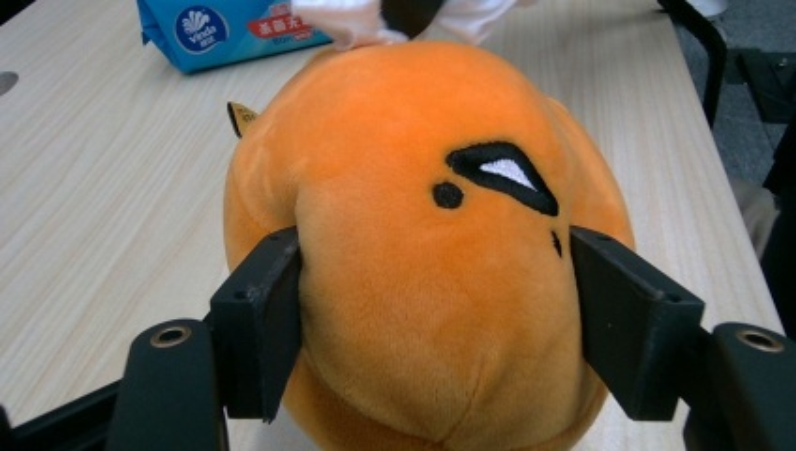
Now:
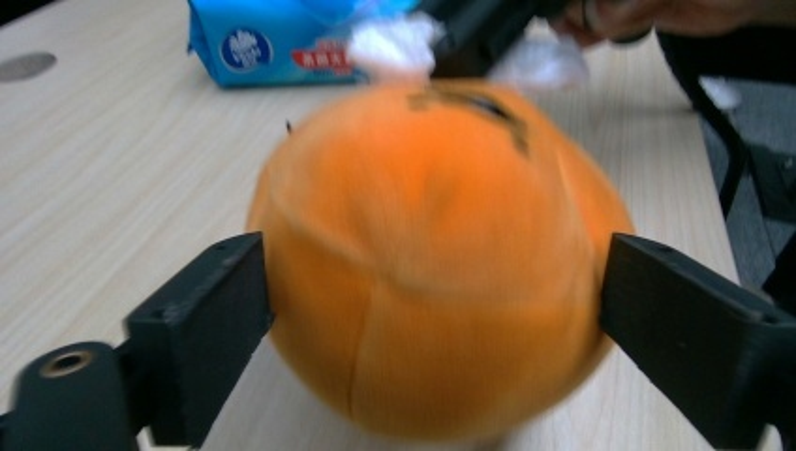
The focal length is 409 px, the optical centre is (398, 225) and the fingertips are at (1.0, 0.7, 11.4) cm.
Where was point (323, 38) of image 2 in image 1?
[276, 3]
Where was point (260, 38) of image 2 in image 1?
[212, 15]
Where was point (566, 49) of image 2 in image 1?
out of view
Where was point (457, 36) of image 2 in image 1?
out of view
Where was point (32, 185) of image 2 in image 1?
[19, 199]
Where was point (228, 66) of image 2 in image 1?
[187, 50]
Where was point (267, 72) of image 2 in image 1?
[227, 48]
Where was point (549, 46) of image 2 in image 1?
out of view
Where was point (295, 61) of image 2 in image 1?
[252, 31]
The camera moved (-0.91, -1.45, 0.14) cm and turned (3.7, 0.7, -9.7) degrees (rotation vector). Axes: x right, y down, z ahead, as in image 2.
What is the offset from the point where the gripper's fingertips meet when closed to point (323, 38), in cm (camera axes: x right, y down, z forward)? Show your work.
Same point in image 1: (276, 3)
Lens distortion: small
Without the rotation = (276, 3) rotated by (-3.7, -0.7, 9.7) degrees = (311, 18)
Shift in y = 18 - 38 = -20 px
Pixels from centre = 18 - 225 = -207 px
Depth = (focal length * move down - pixels from centre * move ahead) / shift = (409 * (-1.45) - (-207) * 0.14) / (-20) = (-593.05 - (-28.98)) / (-20) = -564.07 / (-20) = 28.2 cm
Right of the camera = (x - centre x) * depth / focal length = (323 - 398) * 28.2 / 409 = -5.2 cm
Down from the camera = (y - centre y) * depth / focal length = (38 - 225) * 28.2 / 409 = -12.9 cm
From the fingertips = (right, down, depth) - fingertips = (-5.2, -12.9, 28.2) - (1.0, 0.7, 11.4) = (-6.2, -13.6, 16.8) cm
Between the fingers? no
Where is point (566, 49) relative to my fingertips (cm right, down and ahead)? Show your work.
Same point in image 1: out of view, so can't triangulate
Depth by eye ~ 14.2 cm
Right of the camera = (x - centre x) * depth / focal length = (566 - 398) * 14.2 / 409 = 5.8 cm
Down from the camera = (y - centre y) * depth / focal length = (49 - 225) * 14.2 / 409 = -6.1 cm
From the fingertips = (right, down, depth) - fingertips = (5.8, -6.1, 14.2) - (1.0, 0.7, 11.4) = (4.8, -6.8, 2.8) cm
Between the fingers? no
